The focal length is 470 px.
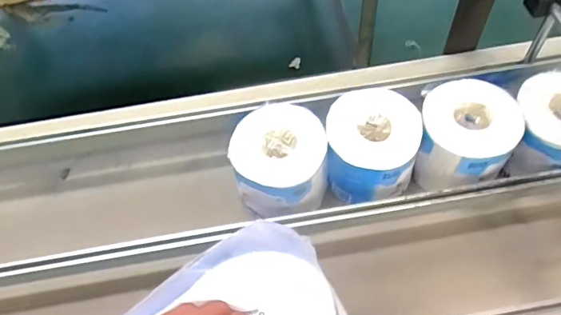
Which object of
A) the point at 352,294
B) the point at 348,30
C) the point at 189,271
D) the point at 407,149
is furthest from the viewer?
the point at 348,30

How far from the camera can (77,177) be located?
0.688 meters

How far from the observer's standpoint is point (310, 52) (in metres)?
2.059

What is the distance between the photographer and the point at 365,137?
0.543 meters

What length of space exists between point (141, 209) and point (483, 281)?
431mm

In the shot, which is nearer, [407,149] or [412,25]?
[407,149]

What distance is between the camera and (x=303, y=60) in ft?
6.784

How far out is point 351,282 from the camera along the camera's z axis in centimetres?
59.3

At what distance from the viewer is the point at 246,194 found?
58.0 cm

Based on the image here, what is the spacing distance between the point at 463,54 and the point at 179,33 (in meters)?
2.027

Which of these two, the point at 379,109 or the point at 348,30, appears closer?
the point at 379,109

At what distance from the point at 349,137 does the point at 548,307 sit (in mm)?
260

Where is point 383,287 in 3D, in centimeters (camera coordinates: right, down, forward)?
(12.9, 16.3, 58.8)

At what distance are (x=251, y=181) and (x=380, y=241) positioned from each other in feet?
0.598

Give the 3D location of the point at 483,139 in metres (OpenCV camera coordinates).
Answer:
(0.232, -0.020, 0.534)

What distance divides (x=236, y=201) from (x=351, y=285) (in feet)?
0.599

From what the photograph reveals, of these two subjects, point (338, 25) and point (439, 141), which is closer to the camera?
point (439, 141)

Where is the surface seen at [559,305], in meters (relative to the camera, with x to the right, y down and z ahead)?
(0.260, 0.138, 0.438)

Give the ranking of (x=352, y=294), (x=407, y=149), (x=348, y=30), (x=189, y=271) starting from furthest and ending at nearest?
1. (x=348, y=30)
2. (x=352, y=294)
3. (x=407, y=149)
4. (x=189, y=271)

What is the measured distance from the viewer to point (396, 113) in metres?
0.554

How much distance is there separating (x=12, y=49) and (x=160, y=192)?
7.174 ft

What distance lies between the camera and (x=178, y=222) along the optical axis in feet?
1.997

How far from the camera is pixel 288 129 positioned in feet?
1.815
